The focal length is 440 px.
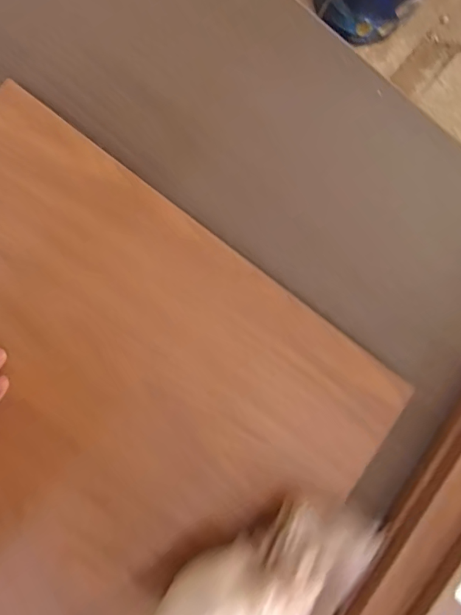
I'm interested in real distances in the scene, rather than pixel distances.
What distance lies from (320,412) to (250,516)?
0.13m

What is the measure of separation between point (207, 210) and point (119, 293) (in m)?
0.25

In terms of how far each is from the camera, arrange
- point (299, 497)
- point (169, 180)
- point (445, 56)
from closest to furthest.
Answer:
point (299, 497) → point (169, 180) → point (445, 56)

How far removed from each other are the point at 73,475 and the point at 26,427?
7.5cm

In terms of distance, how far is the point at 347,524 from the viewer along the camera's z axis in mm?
531

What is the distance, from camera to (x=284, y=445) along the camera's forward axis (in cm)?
51.9

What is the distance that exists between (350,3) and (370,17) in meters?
0.06

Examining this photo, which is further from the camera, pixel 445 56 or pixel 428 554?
pixel 445 56

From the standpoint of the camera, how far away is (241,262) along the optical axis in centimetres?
53.0

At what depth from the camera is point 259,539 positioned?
501 mm

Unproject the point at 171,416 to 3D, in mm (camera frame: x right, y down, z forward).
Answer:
(-69, 118, 525)

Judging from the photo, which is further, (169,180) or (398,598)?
(169,180)

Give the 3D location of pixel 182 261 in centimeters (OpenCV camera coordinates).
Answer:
(-5.8, -5.6, 51.2)

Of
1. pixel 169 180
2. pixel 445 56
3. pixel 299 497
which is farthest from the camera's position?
pixel 445 56

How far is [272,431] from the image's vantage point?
20.51 inches

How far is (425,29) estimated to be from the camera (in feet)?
3.79

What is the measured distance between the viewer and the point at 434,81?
3.886 feet

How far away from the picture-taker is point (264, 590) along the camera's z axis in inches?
19.04

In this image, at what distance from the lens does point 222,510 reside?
52.5 cm

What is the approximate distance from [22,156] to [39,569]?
1.480 feet

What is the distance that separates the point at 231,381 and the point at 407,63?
1105mm

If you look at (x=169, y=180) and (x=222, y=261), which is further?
(x=169, y=180)

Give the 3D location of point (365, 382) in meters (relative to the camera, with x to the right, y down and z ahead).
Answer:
(0.145, 0.076, 0.518)
